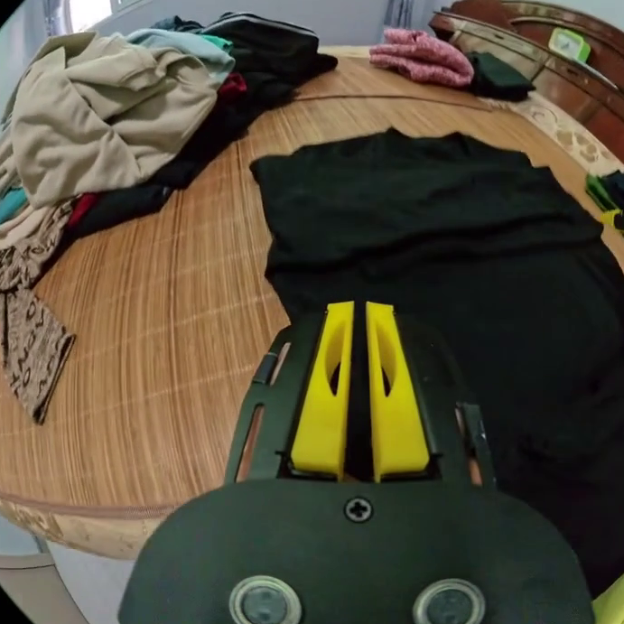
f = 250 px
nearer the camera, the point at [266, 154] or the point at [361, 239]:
point at [361, 239]
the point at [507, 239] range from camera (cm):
29.3
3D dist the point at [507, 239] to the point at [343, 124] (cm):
43.9
